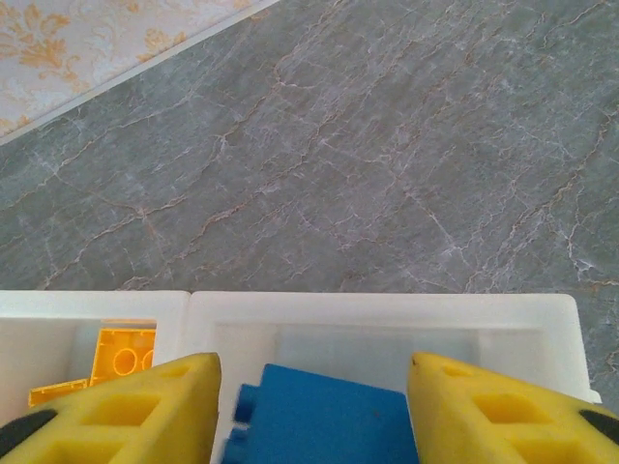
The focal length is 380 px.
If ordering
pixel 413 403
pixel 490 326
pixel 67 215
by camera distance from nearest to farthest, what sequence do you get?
pixel 413 403 → pixel 490 326 → pixel 67 215

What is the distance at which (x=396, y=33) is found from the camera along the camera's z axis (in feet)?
0.789

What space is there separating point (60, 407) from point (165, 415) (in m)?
0.019

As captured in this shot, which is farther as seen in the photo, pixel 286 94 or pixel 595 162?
pixel 286 94

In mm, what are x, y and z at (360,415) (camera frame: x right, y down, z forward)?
(12, 48, 97)

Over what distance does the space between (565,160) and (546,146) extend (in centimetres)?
1.2

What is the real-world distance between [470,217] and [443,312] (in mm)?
100

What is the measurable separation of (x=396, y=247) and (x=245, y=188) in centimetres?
9.6

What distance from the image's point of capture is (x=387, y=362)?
183 mm

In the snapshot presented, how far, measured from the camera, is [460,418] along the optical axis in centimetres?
6.2

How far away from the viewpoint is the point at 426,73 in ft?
0.747

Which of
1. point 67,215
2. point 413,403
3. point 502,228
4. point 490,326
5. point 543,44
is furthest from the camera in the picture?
point 67,215

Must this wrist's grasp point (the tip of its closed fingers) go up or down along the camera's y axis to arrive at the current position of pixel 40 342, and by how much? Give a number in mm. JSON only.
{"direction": "down", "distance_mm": 24}

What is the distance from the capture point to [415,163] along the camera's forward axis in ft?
0.696

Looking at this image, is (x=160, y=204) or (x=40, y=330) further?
(x=160, y=204)

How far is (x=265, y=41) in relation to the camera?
0.850ft

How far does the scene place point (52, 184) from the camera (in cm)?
25.8

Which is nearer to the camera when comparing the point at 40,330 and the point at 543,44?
the point at 40,330

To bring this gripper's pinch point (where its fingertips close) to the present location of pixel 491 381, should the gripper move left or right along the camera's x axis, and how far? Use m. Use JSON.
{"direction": "right", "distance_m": 0.035}

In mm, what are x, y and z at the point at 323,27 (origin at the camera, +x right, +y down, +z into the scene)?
(7, -136, 253)

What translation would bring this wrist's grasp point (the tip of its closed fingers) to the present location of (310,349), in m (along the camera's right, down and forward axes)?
(-0.002, 0.026, 0.097)

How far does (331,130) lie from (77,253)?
17.7 cm

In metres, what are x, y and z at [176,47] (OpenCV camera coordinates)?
(-0.101, -0.133, 0.276)

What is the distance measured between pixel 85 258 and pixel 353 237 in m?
0.168

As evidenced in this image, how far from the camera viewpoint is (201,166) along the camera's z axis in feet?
0.783

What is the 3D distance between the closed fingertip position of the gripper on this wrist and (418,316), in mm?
39

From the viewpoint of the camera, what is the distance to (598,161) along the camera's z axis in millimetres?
194
